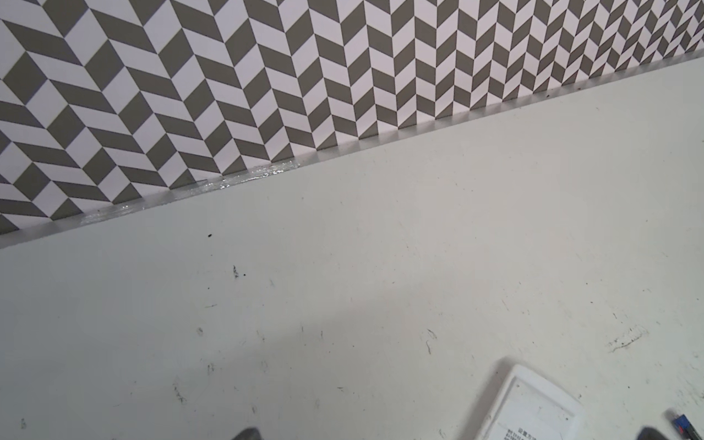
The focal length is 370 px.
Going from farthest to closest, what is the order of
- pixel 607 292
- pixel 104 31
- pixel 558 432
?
pixel 104 31 → pixel 607 292 → pixel 558 432

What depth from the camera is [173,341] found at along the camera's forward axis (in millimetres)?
314

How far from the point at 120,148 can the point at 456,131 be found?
1.058 ft

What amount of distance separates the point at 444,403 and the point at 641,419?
0.455 feet

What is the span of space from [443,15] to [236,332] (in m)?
0.34

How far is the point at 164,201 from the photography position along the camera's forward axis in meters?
0.41

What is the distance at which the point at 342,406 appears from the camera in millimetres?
259

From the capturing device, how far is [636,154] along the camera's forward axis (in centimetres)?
36.7

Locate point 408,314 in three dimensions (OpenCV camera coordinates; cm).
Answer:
(4.7, 7.2, 29.3)

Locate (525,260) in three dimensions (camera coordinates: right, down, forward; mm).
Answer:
(157, 34, 306)

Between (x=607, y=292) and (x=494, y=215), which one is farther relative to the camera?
(x=494, y=215)

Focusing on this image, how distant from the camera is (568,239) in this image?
0.31 meters

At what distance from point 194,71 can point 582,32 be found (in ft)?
1.42

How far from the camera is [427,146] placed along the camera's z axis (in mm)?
404

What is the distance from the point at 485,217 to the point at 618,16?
328 millimetres

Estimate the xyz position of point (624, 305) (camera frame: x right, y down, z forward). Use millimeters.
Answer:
(226, 67, 264)

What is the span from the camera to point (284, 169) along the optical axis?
1.365ft

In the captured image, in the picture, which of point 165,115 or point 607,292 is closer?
point 607,292

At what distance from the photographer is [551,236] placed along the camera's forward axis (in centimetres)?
31.7

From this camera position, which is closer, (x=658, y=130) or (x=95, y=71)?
(x=95, y=71)

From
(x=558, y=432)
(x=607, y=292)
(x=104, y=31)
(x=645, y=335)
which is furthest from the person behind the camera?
(x=104, y=31)

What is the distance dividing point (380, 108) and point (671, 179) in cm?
33.0

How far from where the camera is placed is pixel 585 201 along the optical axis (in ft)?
1.10
